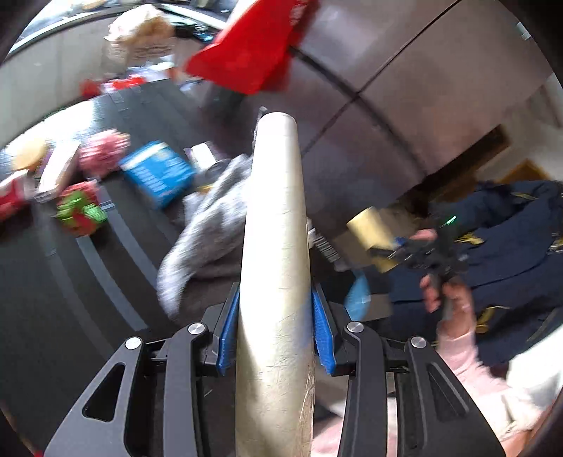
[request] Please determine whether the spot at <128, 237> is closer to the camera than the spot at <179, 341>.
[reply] Nope.
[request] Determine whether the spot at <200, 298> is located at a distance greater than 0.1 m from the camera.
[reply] Yep.
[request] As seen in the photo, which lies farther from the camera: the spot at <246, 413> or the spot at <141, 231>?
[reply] spot at <141, 231>
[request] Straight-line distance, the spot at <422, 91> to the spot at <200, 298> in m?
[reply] 0.91
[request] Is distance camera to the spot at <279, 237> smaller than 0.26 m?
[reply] Yep.
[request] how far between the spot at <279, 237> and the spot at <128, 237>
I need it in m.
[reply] 0.24
